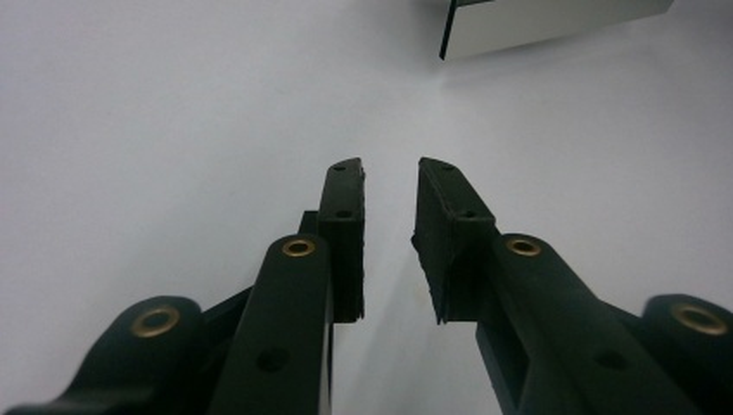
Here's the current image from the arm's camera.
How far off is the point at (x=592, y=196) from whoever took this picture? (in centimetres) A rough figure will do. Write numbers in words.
Eighteen centimetres
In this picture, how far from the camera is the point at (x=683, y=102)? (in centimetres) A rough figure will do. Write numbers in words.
Twenty-three centimetres
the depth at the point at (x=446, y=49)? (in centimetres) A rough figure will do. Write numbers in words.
Nineteen centimetres
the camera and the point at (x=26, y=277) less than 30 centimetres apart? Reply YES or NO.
YES
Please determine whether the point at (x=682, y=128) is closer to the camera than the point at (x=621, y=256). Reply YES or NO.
NO
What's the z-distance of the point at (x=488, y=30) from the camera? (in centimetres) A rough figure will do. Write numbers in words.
Nineteen centimetres
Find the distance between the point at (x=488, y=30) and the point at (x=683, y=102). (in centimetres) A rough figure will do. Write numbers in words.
Fourteen centimetres
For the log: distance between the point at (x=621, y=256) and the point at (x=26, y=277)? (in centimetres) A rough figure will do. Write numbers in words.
Twenty-four centimetres
